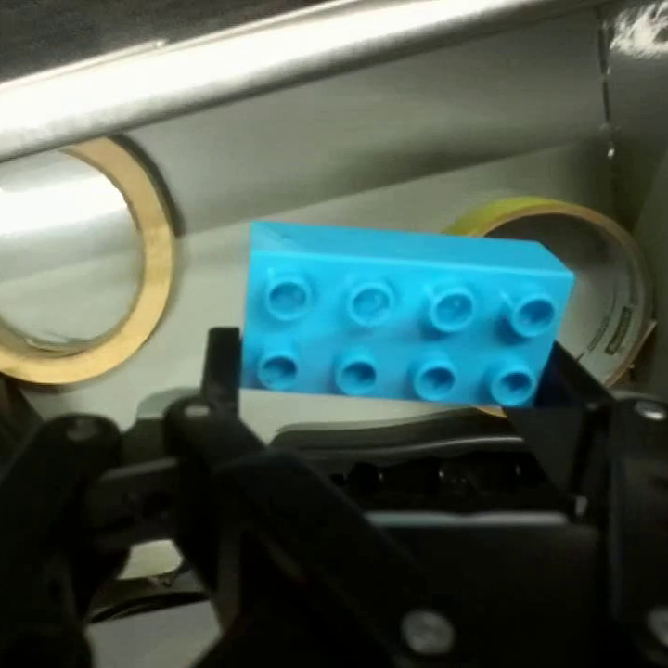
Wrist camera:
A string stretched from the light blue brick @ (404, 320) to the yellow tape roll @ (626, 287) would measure 0.155 meters.
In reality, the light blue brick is 0.037 meters wide.
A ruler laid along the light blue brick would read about 0.067 meters.
